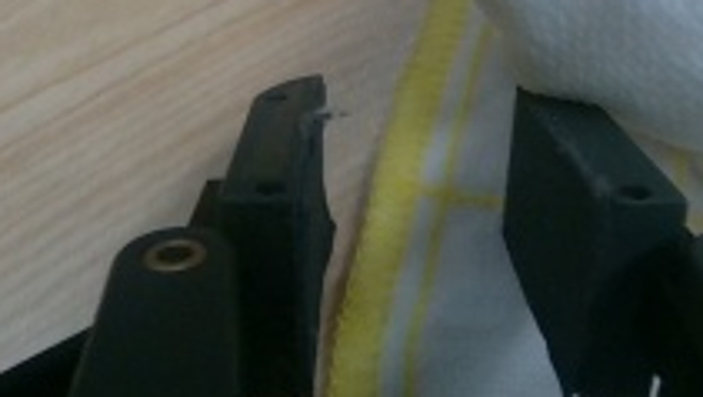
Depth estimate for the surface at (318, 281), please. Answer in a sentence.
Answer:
From the lens, the surface at (318, 281) is about 9.8 cm away.
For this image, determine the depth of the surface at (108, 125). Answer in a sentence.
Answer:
In camera coordinates, the surface at (108, 125) has a depth of 12.2 cm.
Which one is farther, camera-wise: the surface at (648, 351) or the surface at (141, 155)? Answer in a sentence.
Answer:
Of the surface at (648, 351) and the surface at (141, 155), the more distant from the viewpoint is the surface at (141, 155).
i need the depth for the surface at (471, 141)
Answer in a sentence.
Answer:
From the lens, the surface at (471, 141) is about 10.2 cm away.
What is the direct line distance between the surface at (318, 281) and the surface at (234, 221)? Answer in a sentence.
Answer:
Measured point to point, the surface at (318, 281) and the surface at (234, 221) are 2.5 cm apart.
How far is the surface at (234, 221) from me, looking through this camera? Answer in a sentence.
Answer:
From the viewpoint of this photo, the surface at (234, 221) is 7.6 cm away.
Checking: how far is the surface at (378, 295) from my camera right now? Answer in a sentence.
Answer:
The estimated depth of the surface at (378, 295) from the camera is 11.0 cm.
